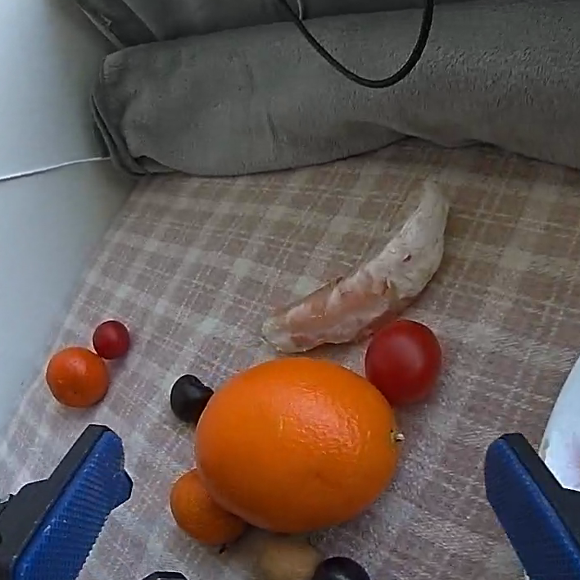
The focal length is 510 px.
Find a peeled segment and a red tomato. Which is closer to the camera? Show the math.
Peeled segment: pixel (370, 290), depth ≈ 21.1 cm
Red tomato: pixel (403, 362), depth ≈ 18.5 cm
Depths: 18.5 < 21.1
Answer: red tomato
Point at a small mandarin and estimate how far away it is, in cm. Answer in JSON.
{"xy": [202, 511], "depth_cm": 19.3}
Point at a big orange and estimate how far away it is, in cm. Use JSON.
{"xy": [296, 446], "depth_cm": 15.4}
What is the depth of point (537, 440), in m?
0.167
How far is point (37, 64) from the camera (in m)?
0.340
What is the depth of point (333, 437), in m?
0.155
